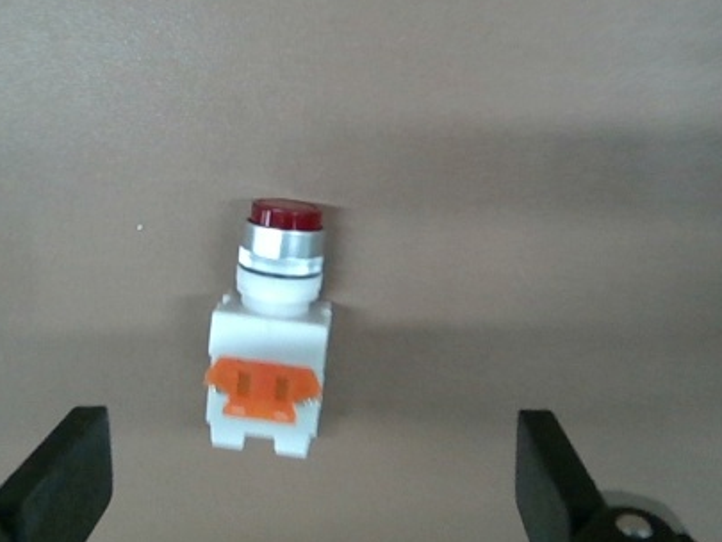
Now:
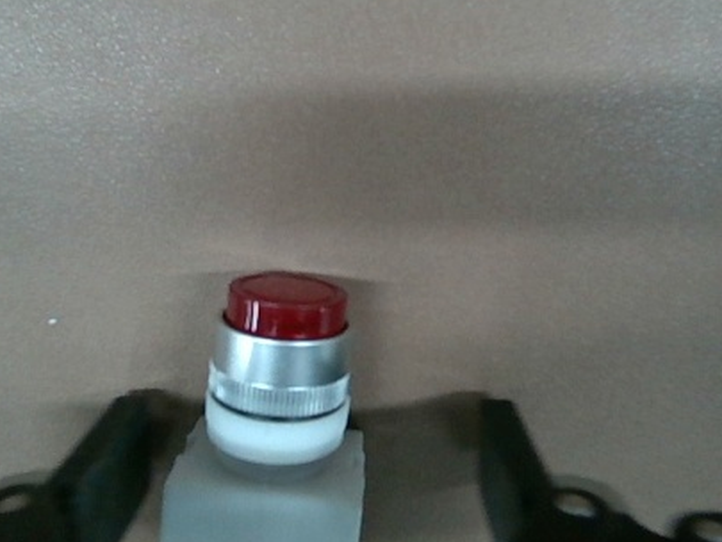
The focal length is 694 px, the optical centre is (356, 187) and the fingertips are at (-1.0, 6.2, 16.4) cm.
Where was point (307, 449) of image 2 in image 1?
[295, 295]
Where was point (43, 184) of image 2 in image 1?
[137, 140]
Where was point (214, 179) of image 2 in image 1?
[243, 141]
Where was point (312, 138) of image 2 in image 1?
[305, 117]
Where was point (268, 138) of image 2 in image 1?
[277, 116]
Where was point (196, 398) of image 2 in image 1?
[231, 280]
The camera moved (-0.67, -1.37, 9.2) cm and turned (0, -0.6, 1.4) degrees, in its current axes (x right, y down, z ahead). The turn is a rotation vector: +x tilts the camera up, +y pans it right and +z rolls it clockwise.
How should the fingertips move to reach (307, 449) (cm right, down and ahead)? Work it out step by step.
Match in image 1: (295, 295)
Lens distortion: small
Corrected for the turn = (295, 295) rotated by (0, 0.6, -1.4) degrees = (305, 296)
Parallax in y = 296 − 449 = -153 px
Pixels from centre = 296 − 187 = 109 px
Depth = (focal length × move down − pixels from centre × move ahead) / parallax = (694 × (-1.37) − 109 × 9.2) / (-153) = (-950.78 − 1002.8) / (-153) = -1953.58 / (-153) = 12.8 cm
Right of the camera = (x − centre x) × depth / focal length = (307 − 356) × 12.8 / 694 = -0.9 cm
Down from the camera = (y − centre y) × depth / focal length = (449 − 187) × 12.8 / 694 = 4.8 cm
From the fingertips = (right, down, depth) − fingertips = (-0.9, 4.8, 12.8) − (-1.0, 6.2, 16.4) = (0.1, -1.4, -3.6) cm
Between the fingers? maybe
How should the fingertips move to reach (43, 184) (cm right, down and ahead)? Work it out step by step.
Match in image 1: (137, 140)
Lens distortion: small
Corrected for the turn = (137, 140) rotated by (0, 0.6, -1.4) degrees = (144, 145)
Parallax in x = 144 − 43 = 101 px
Pixels from centre = 144 − 356 = -212 px
Depth = (focal length × move right − pixels from centre × move ahead) / parallax = (694 × (-0.67) − (-212) × 9.2) / 101 = (-464.98 − (-1950.4)) / 101 = 1485.42 / 101 = 14.7 cm
Right of the camera = (x − centre x) × depth / focal length = (43 − 356) × 14.7 / 694 = -6.6 cm
Down from the camera = (y − centre y) × depth / focal length = (184 − 187) × 14.7 / 694 = -0.1 cm
From the fingertips = (right, down, depth) − fingertips = (-6.6, -0.1, 14.7) − (-1.0, 6.2, 16.4) = (-5.6, -6.3, -1.7) cm
Between the fingers? no
